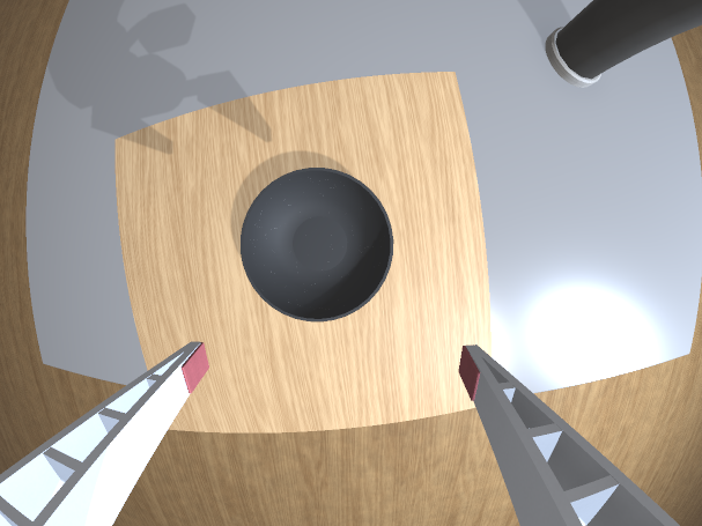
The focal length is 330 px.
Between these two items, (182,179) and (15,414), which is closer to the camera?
(182,179)

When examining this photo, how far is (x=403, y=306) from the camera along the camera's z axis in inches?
13.86

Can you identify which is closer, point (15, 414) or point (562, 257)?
point (562, 257)

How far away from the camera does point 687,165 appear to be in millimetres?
327

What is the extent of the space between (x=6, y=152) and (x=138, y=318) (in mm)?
1809

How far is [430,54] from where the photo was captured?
325mm

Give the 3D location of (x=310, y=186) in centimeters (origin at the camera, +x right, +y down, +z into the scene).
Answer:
(-4.0, -7.6, 31.8)

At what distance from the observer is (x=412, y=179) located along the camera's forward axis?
339 millimetres

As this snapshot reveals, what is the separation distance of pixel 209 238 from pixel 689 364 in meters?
2.210

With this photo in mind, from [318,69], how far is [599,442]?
1778 millimetres

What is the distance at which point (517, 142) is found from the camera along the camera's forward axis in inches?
13.13

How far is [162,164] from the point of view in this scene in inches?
13.38

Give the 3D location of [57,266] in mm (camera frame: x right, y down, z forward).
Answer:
(-447, 6, 355)

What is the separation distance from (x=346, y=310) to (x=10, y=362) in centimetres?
216.0

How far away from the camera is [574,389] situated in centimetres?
103.4

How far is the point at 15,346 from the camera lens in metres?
1.062

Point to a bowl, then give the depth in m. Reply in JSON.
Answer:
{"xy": [316, 244], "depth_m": 0.343}
